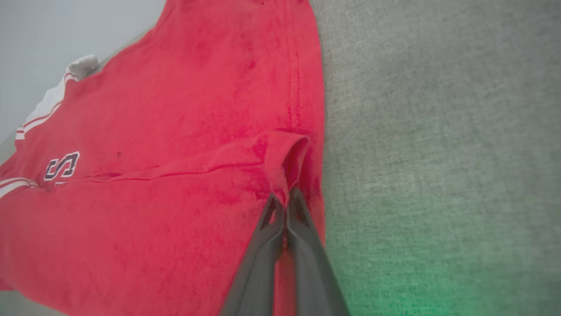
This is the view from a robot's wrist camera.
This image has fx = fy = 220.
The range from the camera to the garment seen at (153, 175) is 15 cm.
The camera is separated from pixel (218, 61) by 15 cm.
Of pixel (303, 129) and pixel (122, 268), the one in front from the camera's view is pixel (303, 129).
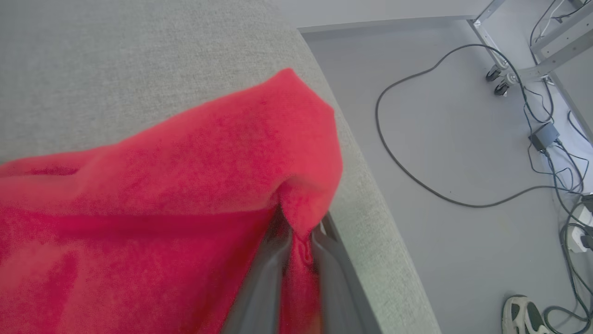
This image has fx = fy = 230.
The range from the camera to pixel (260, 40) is 24 cm.
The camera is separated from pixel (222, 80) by 21 cm.
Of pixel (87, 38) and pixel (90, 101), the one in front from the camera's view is pixel (90, 101).
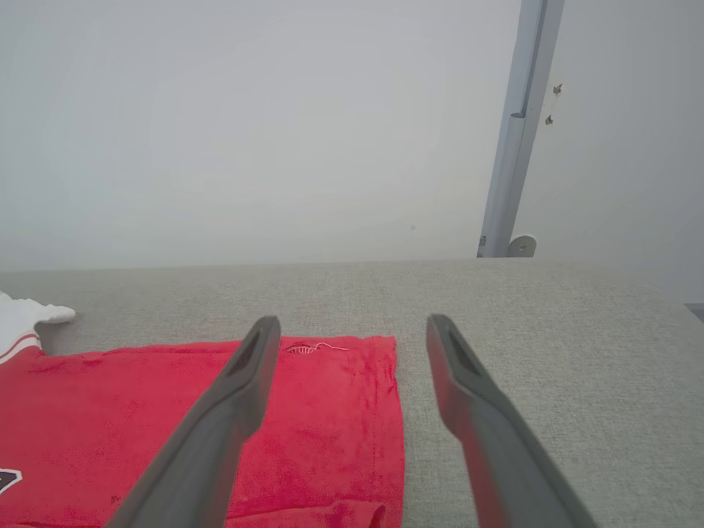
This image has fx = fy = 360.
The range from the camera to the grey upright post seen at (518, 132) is 51 cm.
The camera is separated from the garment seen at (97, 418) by 24 cm.
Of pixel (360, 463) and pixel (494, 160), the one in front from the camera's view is pixel (360, 463).
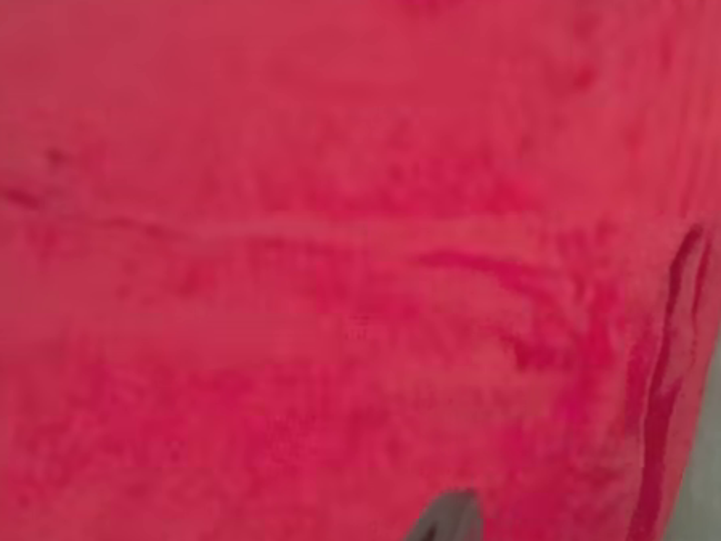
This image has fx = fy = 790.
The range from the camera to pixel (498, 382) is 16 cm.
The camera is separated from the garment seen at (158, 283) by 19 cm.
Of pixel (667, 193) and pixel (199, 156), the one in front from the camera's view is pixel (667, 193).
